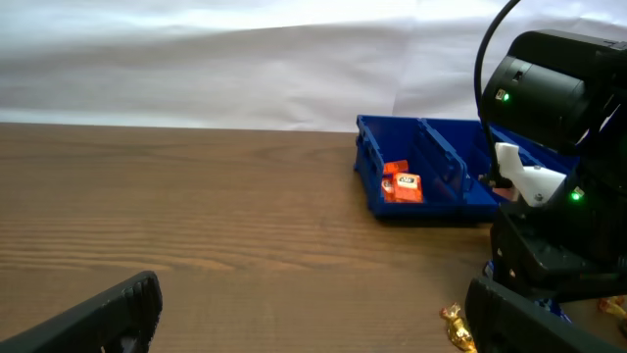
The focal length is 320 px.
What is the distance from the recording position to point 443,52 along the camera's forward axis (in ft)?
1.807

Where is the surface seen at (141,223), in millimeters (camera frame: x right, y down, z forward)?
(-195, 54, 373)

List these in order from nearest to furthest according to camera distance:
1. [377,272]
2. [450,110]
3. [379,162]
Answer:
[377,272]
[379,162]
[450,110]

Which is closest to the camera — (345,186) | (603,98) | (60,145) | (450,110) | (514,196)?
(603,98)

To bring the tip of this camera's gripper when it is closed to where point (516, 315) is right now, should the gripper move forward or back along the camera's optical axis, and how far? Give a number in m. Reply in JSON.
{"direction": "back", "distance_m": 0.025}

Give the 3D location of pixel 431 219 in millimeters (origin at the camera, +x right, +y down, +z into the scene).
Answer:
(160, 54, 408)

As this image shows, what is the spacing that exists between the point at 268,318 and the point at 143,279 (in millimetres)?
207

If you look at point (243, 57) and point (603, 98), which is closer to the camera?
point (603, 98)

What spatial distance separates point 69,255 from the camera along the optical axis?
323mm

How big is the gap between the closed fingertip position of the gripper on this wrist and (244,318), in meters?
0.205

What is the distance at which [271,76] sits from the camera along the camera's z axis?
56.4cm

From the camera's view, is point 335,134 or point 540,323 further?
point 335,134

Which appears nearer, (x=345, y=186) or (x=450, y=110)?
(x=345, y=186)

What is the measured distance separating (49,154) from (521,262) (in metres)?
0.627

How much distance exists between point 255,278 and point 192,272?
0.063m

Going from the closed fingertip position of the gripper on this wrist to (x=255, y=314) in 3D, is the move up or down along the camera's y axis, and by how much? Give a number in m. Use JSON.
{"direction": "down", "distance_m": 0.084}

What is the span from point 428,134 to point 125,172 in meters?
0.438

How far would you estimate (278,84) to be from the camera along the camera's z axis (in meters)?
0.572

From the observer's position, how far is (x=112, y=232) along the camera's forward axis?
0.355 meters

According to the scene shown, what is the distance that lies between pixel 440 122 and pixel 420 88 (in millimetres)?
121

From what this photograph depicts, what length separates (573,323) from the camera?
28.5 centimetres

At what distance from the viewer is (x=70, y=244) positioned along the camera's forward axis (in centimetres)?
33.7

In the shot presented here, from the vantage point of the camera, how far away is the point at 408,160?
0.504 metres

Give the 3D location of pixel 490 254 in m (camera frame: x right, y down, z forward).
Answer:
(0.208, 0.087, 0.358)

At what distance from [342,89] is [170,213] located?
363 millimetres

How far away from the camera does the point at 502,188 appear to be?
0.289 meters

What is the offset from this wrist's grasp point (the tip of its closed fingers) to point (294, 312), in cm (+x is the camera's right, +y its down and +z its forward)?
(-1.1, 8.4, 18.6)
